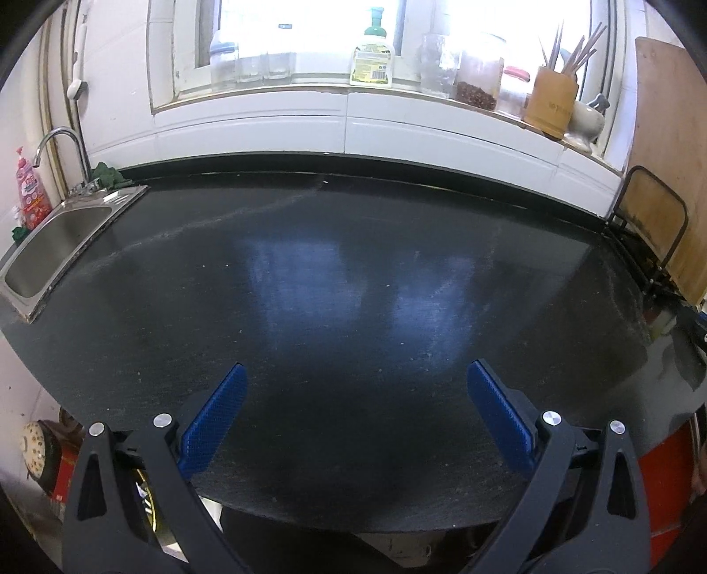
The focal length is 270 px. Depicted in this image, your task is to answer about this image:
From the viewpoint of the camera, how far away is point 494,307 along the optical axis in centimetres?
27.1

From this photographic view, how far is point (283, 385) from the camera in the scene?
0.20 metres

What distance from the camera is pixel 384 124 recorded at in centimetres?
42.0

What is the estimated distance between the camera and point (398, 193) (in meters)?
0.44

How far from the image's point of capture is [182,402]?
0.567 ft

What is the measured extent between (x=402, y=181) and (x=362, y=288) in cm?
29.5

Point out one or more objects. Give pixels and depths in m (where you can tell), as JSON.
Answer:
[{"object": "red container", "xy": [663, 477]}, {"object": "chopstick holder", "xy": [551, 101], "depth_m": 0.316}, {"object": "soap bottle", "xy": [373, 58], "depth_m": 0.352}, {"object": "steel sink", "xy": [48, 246]}, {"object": "tap", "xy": [83, 156]}, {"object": "black countertop", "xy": [353, 274], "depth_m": 0.291}]

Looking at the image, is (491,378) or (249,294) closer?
(491,378)

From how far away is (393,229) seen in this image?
14.15 inches

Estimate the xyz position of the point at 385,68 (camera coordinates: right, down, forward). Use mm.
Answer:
(54, -395, 370)

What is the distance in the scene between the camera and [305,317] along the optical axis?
0.25 metres

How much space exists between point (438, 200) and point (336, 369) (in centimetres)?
35.6

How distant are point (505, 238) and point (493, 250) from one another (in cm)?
5.3

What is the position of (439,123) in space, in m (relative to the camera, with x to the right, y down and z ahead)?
(0.149, -0.293, 0.406)

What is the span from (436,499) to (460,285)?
221 mm

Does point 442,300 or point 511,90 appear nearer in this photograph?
point 442,300

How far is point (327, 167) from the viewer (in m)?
0.47

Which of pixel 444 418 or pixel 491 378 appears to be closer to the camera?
pixel 491 378
